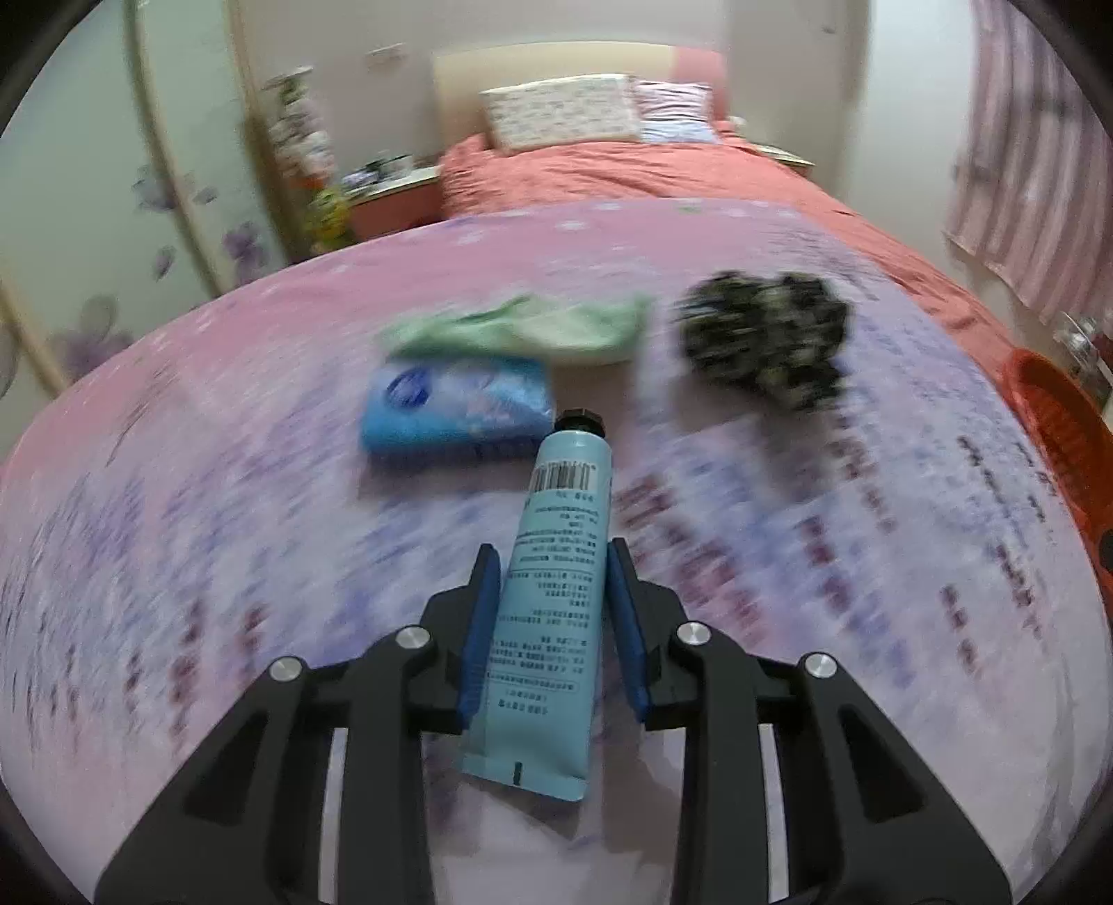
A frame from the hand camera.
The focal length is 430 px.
> Before I pick it up, is the blue tissue pack at x=430, y=410 wider than 20 millimetres?
Yes
> Work out how far the blue tissue pack at x=430, y=410 is from the camera's viewpoint.
149 millimetres
